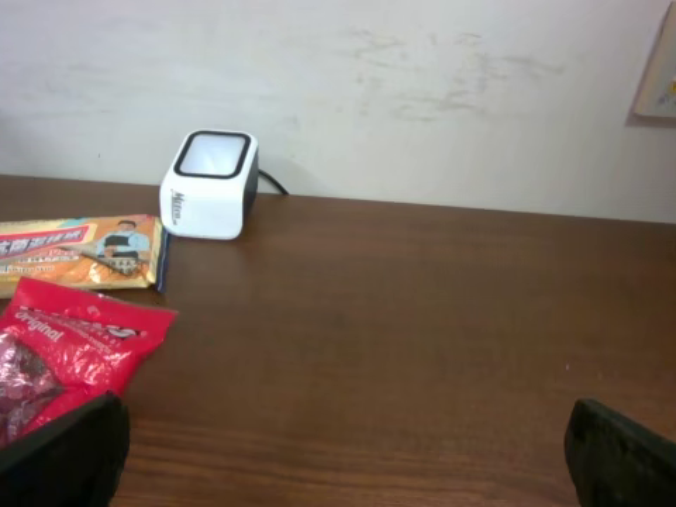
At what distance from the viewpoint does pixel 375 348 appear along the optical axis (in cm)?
36.5

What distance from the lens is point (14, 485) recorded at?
6.5 centimetres

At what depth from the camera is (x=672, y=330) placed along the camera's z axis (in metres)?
0.410

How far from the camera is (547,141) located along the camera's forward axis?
597 millimetres

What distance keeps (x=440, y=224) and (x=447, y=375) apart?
271 mm

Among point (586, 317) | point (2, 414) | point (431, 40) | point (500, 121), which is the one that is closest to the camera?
point (2, 414)

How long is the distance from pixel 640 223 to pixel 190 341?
60.1 centimetres

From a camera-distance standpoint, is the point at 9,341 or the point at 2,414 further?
the point at 9,341

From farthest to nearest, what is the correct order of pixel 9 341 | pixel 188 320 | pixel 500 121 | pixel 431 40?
1. pixel 500 121
2. pixel 431 40
3. pixel 188 320
4. pixel 9 341

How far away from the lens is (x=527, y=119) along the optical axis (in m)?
0.583

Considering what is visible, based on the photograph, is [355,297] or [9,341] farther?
[355,297]

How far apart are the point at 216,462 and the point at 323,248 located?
0.276 m

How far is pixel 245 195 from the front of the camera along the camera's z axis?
50.9 centimetres

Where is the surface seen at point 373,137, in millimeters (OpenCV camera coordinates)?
(48, -153, 603)

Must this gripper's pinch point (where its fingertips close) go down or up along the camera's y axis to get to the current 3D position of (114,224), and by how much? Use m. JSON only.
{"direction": "up", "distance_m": 0.063}

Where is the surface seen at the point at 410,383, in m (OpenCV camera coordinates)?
(0.054, 0.096, 0.335)

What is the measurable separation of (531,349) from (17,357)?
14.43 inches

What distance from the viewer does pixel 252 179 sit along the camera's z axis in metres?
0.537

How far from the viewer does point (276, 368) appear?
1.119 ft

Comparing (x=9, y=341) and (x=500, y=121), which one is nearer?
(x=9, y=341)

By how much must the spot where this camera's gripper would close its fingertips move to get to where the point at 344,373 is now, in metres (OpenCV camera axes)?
(0.004, 0.055, 0.245)

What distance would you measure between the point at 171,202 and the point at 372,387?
30.0cm

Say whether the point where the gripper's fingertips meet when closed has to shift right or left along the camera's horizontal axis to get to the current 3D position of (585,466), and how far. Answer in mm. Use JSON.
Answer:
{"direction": "right", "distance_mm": 46}

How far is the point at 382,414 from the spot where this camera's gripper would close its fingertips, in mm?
228

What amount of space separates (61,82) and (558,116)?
2.099 feet

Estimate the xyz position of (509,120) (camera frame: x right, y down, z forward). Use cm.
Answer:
(22.2, -17.2, 58.5)

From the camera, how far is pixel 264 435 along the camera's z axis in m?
0.290
